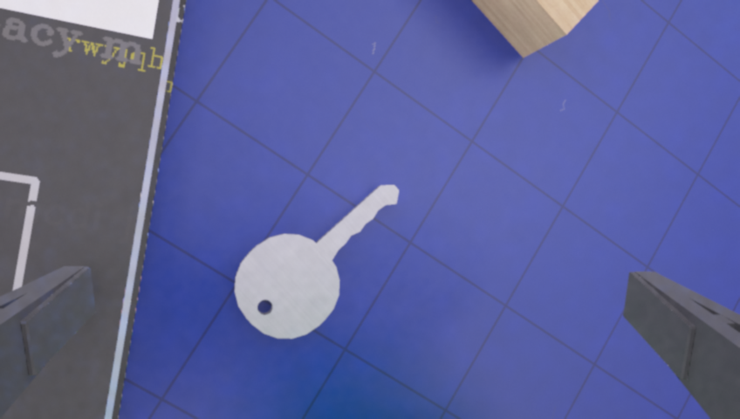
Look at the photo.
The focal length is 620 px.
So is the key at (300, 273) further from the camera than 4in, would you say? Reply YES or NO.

YES.

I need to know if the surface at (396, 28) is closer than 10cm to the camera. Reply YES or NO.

NO.

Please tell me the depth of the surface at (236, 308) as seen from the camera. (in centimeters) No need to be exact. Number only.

16

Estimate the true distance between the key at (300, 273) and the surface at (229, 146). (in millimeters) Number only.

39

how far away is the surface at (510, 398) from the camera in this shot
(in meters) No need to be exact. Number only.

0.18

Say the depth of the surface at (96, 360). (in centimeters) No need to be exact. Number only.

13

